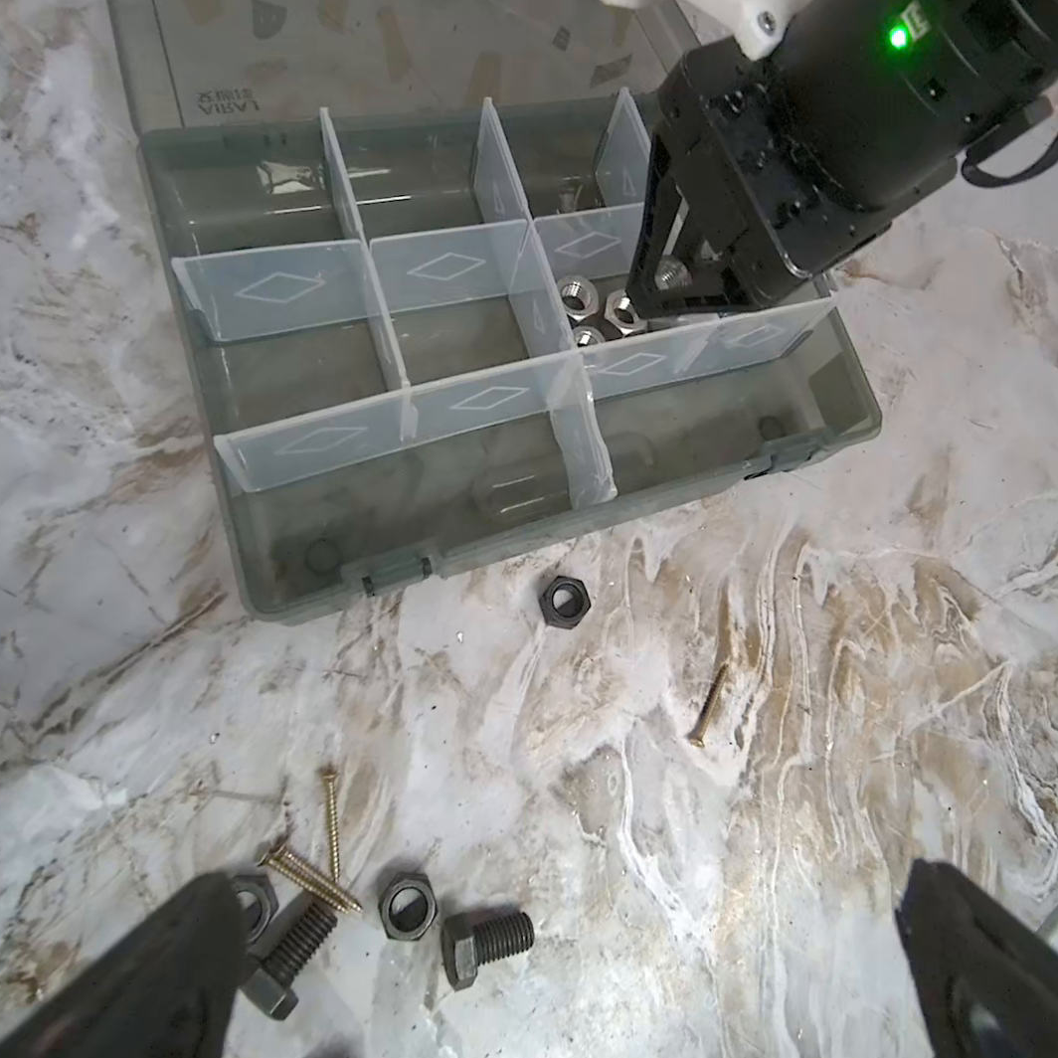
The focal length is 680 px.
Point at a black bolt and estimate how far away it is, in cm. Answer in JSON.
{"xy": [500, 937], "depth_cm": 26.4}
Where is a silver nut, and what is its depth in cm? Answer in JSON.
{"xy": [407, 908], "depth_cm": 27.0}
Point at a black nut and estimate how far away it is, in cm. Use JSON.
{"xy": [566, 597], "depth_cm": 32.0}
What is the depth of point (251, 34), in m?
0.35
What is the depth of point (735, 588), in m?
0.34
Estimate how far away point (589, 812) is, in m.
0.30
